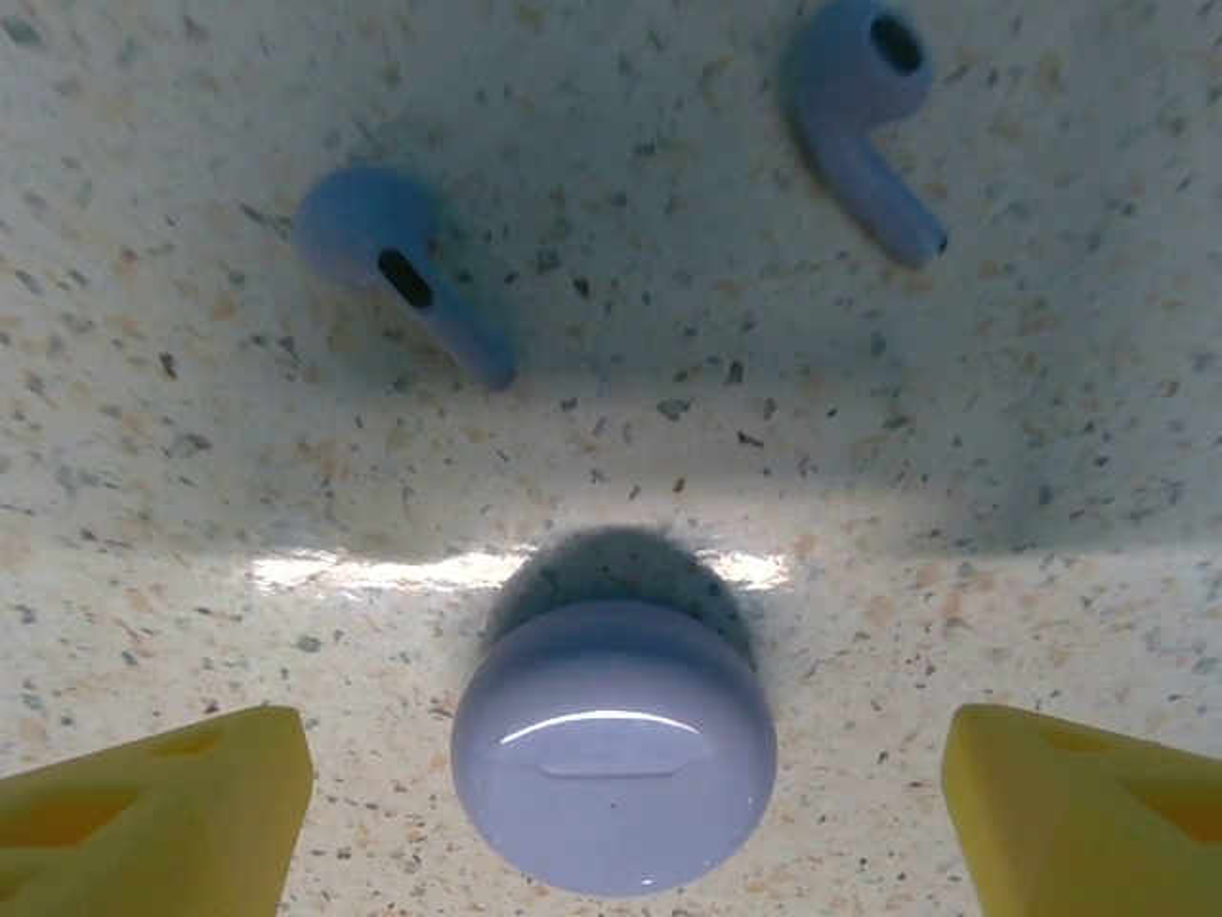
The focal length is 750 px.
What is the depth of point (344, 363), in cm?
10.5
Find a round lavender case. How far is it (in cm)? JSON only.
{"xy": [615, 755], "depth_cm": 10.4}
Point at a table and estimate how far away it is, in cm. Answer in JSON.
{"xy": [174, 480], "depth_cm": 11.1}
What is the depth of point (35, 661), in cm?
12.4
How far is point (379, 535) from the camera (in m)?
0.114
